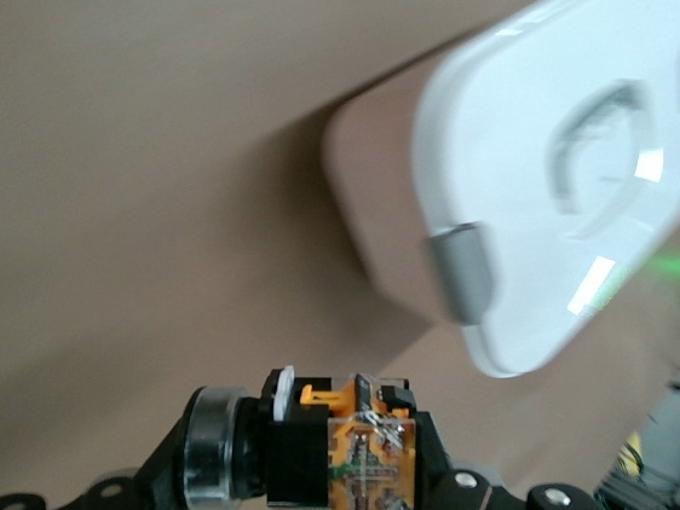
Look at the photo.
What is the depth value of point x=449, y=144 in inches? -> About 10.1 in
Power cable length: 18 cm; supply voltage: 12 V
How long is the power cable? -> The power cable is 18 cm long.
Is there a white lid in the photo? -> Yes, there is.
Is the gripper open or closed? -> Can't tell from this view.
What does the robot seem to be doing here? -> It seems to be moving near a container with a white lid, though the exact task isn't clear.
